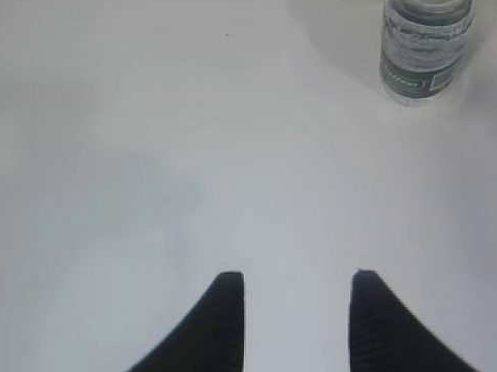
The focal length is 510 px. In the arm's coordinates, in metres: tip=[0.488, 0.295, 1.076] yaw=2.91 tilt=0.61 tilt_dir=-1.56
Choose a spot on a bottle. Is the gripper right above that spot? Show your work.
Bottle: pixel (429, 5)
Spot straight below the gripper: (350, 296)
Error right in the picture ≈ 0.054 m
Error up in the picture ≈ 0.164 m
Picture right, in the arm's axes = (cos(yaw), sin(yaw)) = (cos(2.91), sin(2.91)) = (-0.973, 0.230)
Picture up, in the arm's axes = (-sin(yaw), cos(yaw)) = (-0.230, -0.973)
Move = error right · picture right + error up · picture up = 0.054 · (-0.973, 0.230) + 0.164 · (-0.230, -0.973) = (-0.090, -0.147) m
Goal = tip + move = (0.488, 0.295) + (-0.090, -0.147) = (0.398, 0.148) m
Length of the move = √((-0.090)² + (-0.147)²) = 0.172 m
Lined up (within 0.02 m)? 0.172 ≥ 0.02, so no
